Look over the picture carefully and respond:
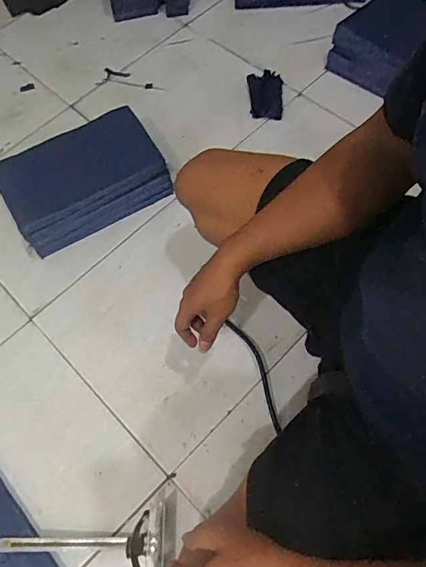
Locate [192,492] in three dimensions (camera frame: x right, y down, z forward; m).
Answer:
(-0.033, 0.335, 0.671)

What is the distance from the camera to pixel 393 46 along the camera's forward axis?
980 millimetres

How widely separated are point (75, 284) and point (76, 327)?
0.092m

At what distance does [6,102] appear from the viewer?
1072 millimetres

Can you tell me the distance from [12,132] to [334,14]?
2.921 feet

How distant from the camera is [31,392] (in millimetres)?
763

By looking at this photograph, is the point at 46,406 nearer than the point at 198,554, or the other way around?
the point at 198,554

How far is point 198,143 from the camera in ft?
3.301

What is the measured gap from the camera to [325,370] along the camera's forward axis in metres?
0.493

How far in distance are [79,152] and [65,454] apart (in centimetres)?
56.7

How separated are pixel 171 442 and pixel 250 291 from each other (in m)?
0.299

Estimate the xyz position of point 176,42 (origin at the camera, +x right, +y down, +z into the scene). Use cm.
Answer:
(-9.8, -64.9, 117.0)

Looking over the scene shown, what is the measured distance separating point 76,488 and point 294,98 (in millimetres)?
944

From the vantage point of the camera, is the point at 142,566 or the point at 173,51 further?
the point at 173,51

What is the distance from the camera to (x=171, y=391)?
75.2cm

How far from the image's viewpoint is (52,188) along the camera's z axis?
823mm

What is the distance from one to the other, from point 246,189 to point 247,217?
1.48 inches

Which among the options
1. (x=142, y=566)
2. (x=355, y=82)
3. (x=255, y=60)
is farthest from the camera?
(x=255, y=60)

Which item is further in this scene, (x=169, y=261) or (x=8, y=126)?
(x=8, y=126)

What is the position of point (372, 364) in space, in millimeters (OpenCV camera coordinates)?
(175, 89, 465)

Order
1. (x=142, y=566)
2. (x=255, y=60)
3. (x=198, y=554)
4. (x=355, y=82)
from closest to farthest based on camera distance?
(x=198, y=554)
(x=142, y=566)
(x=355, y=82)
(x=255, y=60)

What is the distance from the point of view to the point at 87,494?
689 mm

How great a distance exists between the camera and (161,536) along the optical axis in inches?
25.49
